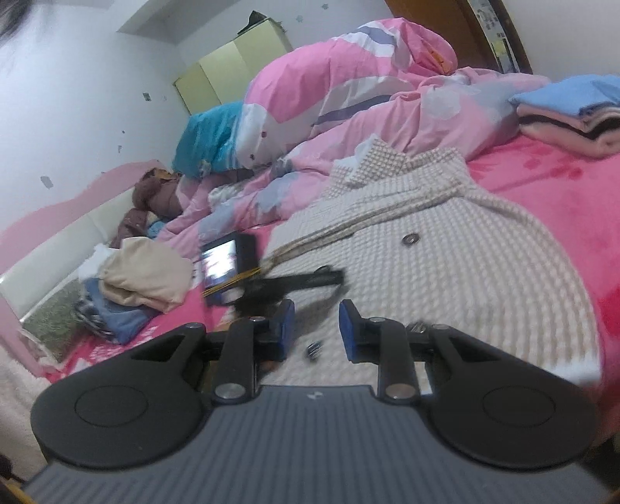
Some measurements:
Operator: Is pixel (119, 365) more than 0.1 feet from where the picture was taken?
Robot: Yes.
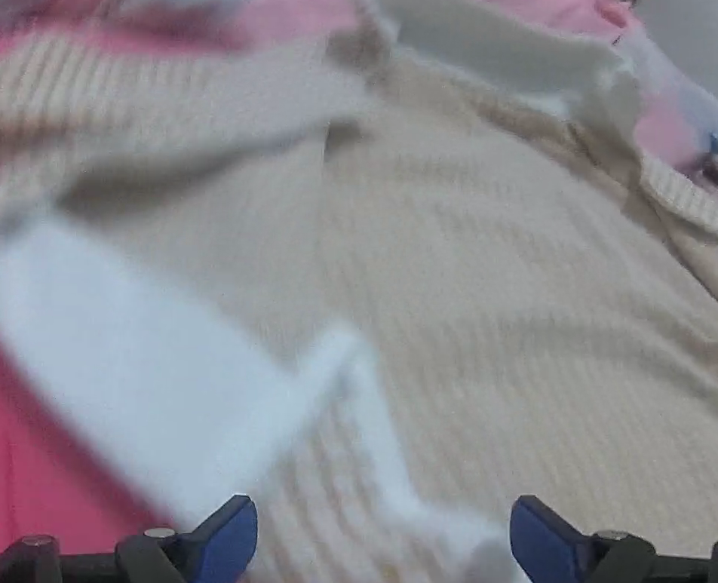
Operator: Is pixel (645, 257) more than 3.6 feet from where the picture was taken?
Robot: No.
